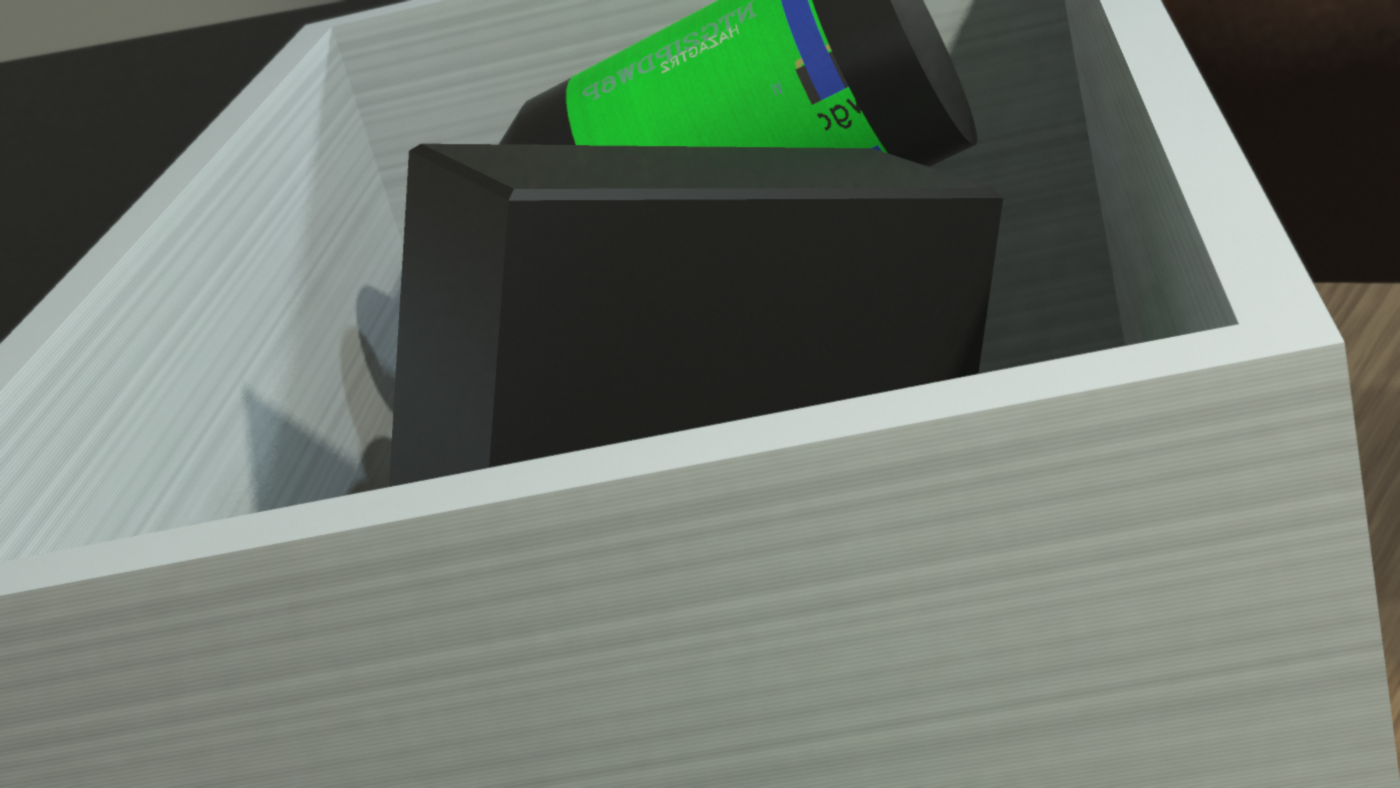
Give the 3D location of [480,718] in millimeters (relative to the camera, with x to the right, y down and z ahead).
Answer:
(-27, 40, 247)

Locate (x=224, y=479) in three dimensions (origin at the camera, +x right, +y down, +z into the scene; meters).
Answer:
(-0.093, 0.017, 0.393)

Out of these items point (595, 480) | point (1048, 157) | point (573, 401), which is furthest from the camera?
point (1048, 157)

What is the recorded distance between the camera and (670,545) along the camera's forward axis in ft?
0.771

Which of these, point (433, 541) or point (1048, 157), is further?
point (1048, 157)

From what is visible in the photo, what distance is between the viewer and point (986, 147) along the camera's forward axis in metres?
0.513

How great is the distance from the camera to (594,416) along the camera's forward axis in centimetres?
32.2

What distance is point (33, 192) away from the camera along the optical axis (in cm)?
434.7

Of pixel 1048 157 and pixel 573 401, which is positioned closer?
pixel 573 401

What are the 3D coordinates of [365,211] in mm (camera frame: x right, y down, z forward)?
(-85, -46, 510)

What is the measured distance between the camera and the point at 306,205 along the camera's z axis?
18.43 inches

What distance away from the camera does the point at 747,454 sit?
0.229m

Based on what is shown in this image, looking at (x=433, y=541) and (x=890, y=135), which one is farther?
(x=890, y=135)

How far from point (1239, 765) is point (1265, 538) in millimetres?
31

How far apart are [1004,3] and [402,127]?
0.157 meters

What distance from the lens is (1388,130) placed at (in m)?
1.695

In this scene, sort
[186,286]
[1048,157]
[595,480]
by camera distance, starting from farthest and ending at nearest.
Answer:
1. [1048,157]
2. [186,286]
3. [595,480]

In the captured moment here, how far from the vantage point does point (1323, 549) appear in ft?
0.751

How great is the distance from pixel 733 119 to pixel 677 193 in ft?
0.330

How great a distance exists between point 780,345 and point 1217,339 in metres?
0.119

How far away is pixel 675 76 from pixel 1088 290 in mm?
156

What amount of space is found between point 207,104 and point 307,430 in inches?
175.43

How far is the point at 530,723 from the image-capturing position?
0.247 metres
